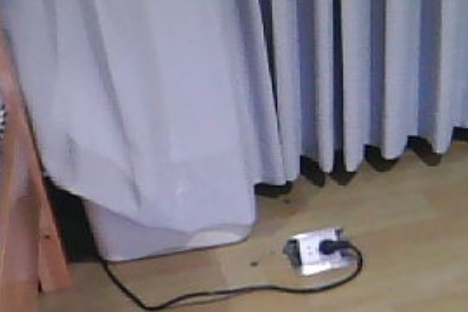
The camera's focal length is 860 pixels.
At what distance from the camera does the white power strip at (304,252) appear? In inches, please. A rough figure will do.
The depth of the white power strip at (304,252) is 69 inches.
